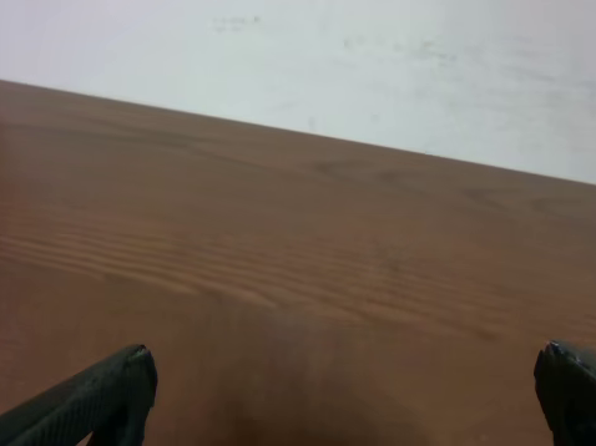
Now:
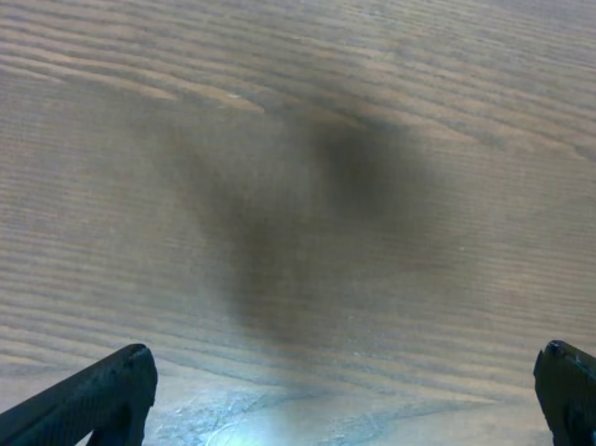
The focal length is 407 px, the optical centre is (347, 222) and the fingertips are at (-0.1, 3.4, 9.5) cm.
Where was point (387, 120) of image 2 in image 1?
[389, 316]
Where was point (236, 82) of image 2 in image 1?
[253, 284]
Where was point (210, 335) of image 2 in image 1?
out of view
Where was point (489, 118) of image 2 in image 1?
[481, 318]
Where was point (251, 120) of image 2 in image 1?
[264, 312]
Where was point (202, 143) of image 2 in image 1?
[217, 328]
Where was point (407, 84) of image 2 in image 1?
[403, 290]
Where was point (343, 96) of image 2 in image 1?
[348, 297]
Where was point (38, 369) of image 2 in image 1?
out of view
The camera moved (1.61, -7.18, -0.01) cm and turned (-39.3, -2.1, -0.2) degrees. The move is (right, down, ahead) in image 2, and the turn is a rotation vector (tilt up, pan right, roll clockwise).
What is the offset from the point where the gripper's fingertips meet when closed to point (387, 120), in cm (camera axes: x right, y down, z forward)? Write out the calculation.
Same point in image 1: (389, 316)
Lens distortion: small
Without the rotation = (389, 316) rotated by (39.3, 2.1, 0.2) degrees = (409, 21)
Parallax in y = 21 - 120 = -99 px
Pixels from centre = 21 - 222 = -201 px
Depth = (focal length * move down - pixels from centre * move ahead) / parallax = (407 * (-7.18) - (-201) * (-0.01)) / (-99) = (-2922.26 - 2.01) / (-99) = -2924.27 / (-99) = 29.5 cm
Right of the camera = (x - centre x) * depth / focal length = (387 - 347) * 29.5 / 407 = 2.9 cm
Down from the camera = (y - centre y) * depth / focal length = (120 - 222) * 29.5 / 407 = -7.4 cm
Offset = (right, down, depth) - fingertips = (2.9, -7.4, 29.5) - (-0.1, 3.4, 9.5) = (3.0, -10.8, 20.0) cm
Between the fingers? no
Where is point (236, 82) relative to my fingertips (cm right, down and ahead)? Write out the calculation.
Same point in image 1: (253, 284)
Lens distortion: small
Without the rotation = (253, 284) rotated by (39.3, 2.1, 0.2) degrees = (257, -19)
Parallax in y = -19 - 82 = -101 px
Pixels from centre = -19 - 222 = -241 px
Depth = (focal length * move down - pixels from centre * move ahead) / parallax = (407 * (-7.18) - (-241) * (-0.01)) / (-101) = (-2922.26 - 2.41) / (-101) = -2924.67 / (-101) = 29.0 cm
Right of the camera = (x - centre x) * depth / focal length = (236 - 347) * 29.0 / 407 = -7.9 cm
Down from the camera = (y - centre y) * depth / focal length = (82 - 222) * 29.0 / 407 = -10.0 cm
Offset = (right, down, depth) - fingertips = (-7.9, -10.0, 29.0) - (-0.1, 3.4, 9.5) = (-7.8, -13.4, 19.5) cm
Between the fingers? no
